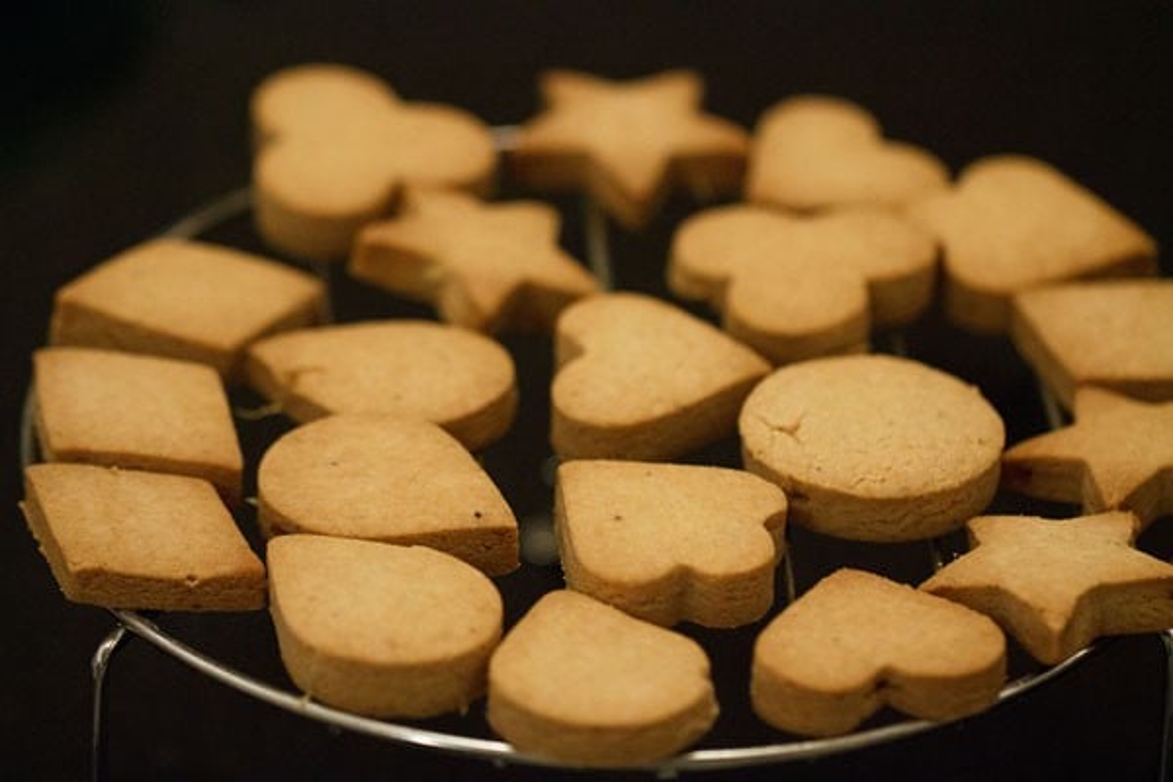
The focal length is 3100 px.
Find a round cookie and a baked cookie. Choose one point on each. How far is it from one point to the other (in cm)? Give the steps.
Round cookie: pixel (874, 446), depth ≈ 50.9 cm
Baked cookie: pixel (184, 304), depth ≈ 55.3 cm
Gap in the image plane ≈ 12.1 cm
Depth gap = 55.3 - 50.9 = 4.4 cm
Straight-line distance = √(gap in the image plane² + depth gap²) = √(12.1² + 4.4²) = 12.9 cm
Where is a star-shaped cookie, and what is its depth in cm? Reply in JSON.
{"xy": [474, 260], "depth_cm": 55.9}
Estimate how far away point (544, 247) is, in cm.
57.0
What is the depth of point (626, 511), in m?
0.499
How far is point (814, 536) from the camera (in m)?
0.525
